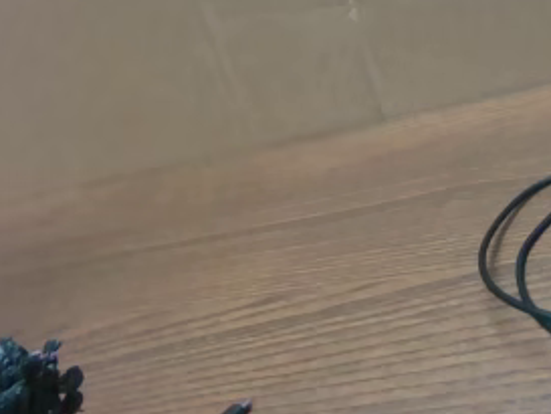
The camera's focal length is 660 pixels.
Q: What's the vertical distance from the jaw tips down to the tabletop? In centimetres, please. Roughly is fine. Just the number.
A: 19
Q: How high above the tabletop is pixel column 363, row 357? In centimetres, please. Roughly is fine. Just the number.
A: 0
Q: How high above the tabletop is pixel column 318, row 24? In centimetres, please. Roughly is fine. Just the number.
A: 11
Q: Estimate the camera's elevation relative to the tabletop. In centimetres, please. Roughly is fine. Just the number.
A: 26
